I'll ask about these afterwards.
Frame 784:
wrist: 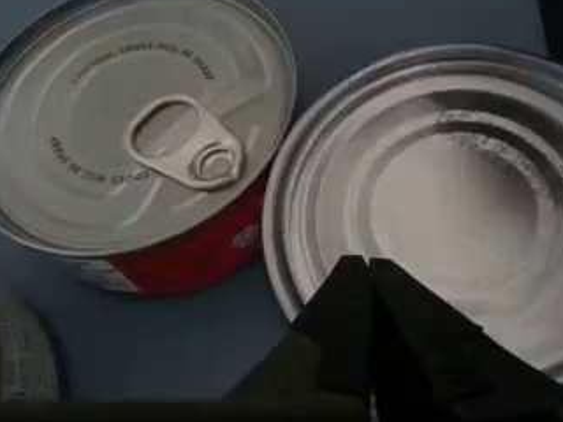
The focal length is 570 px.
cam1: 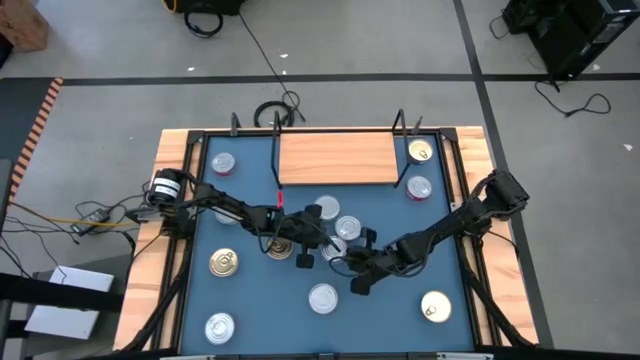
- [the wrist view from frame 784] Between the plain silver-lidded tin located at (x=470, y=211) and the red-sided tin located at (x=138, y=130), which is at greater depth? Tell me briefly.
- The red-sided tin is farther.
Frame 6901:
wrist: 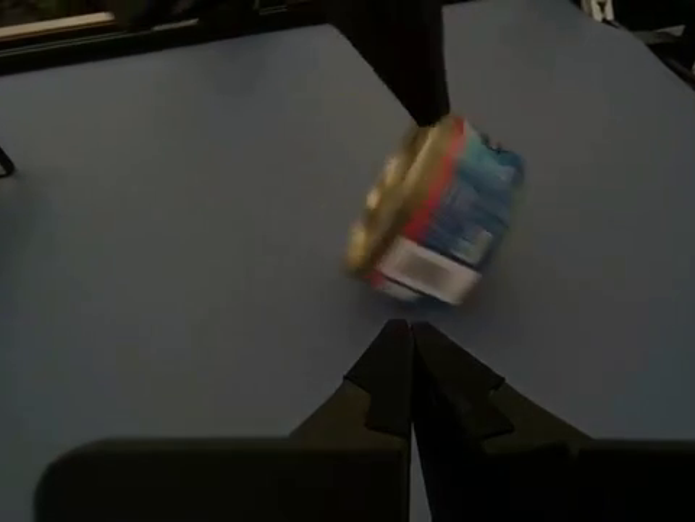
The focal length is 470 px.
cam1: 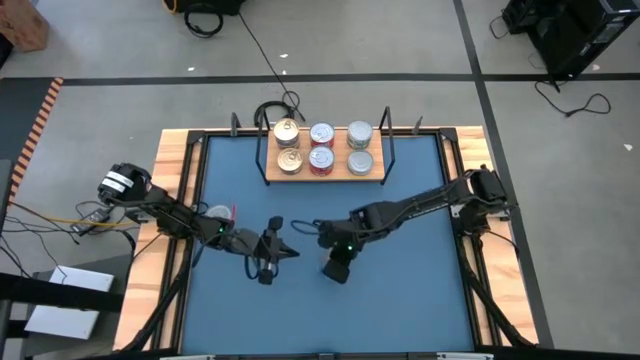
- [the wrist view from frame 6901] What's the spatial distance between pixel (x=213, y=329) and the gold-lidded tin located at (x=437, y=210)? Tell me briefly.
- Straight line: 5.1 inches.
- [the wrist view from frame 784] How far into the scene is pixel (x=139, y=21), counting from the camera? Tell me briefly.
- Maybe 5.8 inches.
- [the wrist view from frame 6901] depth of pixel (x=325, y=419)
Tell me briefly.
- 2.5 inches or so.
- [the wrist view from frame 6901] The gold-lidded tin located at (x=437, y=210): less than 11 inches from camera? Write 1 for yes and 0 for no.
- 1
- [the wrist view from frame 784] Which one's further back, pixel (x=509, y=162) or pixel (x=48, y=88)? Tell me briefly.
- Probably pixel (x=48, y=88).
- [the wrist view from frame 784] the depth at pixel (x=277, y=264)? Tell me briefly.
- Looks like 4.3 inches.
